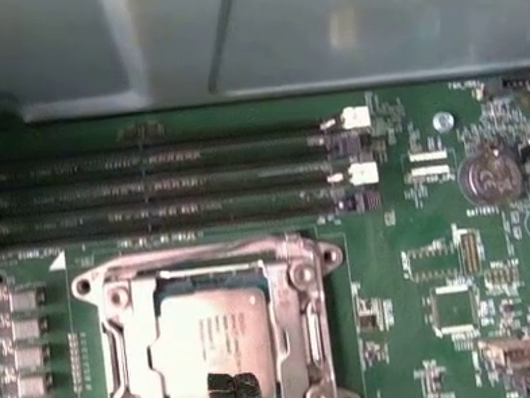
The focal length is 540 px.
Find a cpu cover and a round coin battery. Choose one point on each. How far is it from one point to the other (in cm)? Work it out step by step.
Cpu cover: pixel (302, 317), depth ≈ 19.7 cm
Round coin battery: pixel (492, 172), depth ≈ 20.3 cm
Offset in the image plane ≈ 9.2 cm
Depth offset = 20.3 - 19.7 = 0.6 cm
Distance = √(offset in the image plane² + depth offset²) = √(9.2² + 0.6²) = 9.2 cm
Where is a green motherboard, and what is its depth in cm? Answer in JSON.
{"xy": [453, 298], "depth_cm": 20.4}
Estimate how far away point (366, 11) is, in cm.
13.4
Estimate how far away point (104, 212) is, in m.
0.203
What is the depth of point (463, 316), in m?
0.204
